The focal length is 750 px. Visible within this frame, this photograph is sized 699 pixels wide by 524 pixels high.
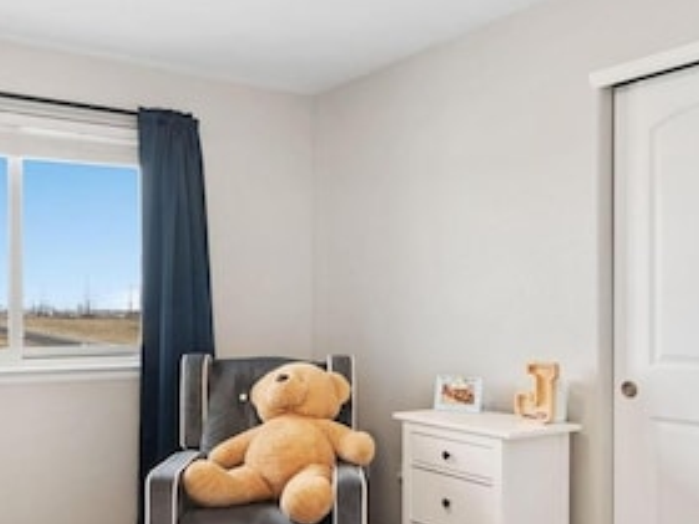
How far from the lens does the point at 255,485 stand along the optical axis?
8.34 feet

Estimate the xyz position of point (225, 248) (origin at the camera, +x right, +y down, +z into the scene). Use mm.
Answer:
(-633, -63, 3760)

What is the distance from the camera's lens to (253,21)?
10.2ft

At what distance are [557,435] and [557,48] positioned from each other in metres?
1.42

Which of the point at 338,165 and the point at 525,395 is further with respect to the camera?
the point at 338,165

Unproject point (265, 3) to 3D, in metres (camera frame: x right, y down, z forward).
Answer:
(-0.34, -0.97, 2.96)

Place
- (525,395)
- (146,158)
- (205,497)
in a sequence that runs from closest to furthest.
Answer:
(205,497) < (525,395) < (146,158)

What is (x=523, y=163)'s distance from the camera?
309cm

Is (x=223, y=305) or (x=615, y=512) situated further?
(x=223, y=305)

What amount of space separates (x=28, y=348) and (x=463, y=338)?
192 centimetres

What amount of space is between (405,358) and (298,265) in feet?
2.80

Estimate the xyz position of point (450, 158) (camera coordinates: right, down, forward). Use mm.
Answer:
(409, -429, 3394)

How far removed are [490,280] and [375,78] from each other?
1.23m

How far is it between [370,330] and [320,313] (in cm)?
41

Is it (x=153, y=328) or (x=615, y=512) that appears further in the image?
(x=153, y=328)

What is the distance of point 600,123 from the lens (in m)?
2.89

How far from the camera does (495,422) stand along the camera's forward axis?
9.27 ft

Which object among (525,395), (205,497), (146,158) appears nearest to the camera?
(205,497)

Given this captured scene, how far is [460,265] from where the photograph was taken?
3322mm

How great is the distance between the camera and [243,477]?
2535 mm

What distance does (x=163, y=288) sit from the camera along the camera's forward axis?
3.39 meters

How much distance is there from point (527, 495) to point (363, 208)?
1.67 meters

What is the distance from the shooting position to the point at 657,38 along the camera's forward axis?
9.01ft
